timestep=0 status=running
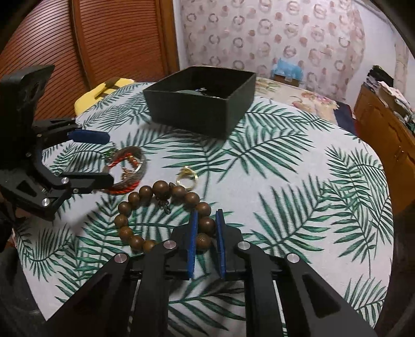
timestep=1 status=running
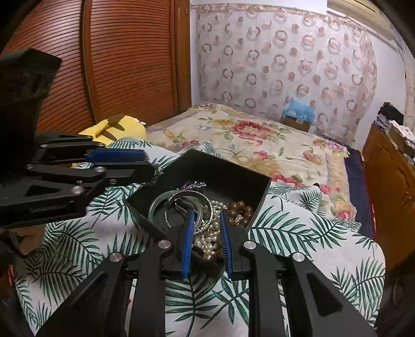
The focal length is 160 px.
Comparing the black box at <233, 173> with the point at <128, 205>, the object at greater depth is the black box at <233, 173>.
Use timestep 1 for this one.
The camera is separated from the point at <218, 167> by 22.2 cm.
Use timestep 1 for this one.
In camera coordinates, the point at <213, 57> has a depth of 166.2 cm.
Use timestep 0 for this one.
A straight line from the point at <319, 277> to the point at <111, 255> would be 15.5 cm long.
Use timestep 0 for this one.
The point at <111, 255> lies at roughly 11.2 cm from the camera.
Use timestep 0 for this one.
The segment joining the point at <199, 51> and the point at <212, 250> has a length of 234.7 cm.
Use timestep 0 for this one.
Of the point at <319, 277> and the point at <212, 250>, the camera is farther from the point at <212, 250>.
